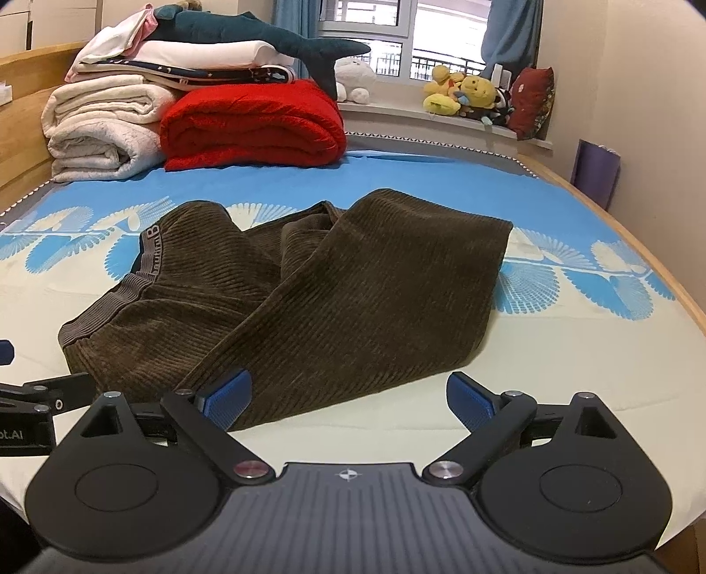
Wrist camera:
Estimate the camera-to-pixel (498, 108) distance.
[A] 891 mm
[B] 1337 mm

B

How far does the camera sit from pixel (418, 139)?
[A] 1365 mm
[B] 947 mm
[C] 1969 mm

A

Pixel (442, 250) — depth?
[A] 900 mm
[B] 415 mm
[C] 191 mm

B

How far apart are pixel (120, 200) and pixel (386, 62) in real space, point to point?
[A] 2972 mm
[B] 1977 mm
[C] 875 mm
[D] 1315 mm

B

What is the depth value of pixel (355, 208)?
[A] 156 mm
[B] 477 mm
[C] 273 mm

B

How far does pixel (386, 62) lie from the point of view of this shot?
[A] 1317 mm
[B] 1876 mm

B

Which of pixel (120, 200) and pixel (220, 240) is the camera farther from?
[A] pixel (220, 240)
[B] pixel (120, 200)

B

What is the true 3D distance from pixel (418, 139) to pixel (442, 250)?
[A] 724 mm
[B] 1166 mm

B

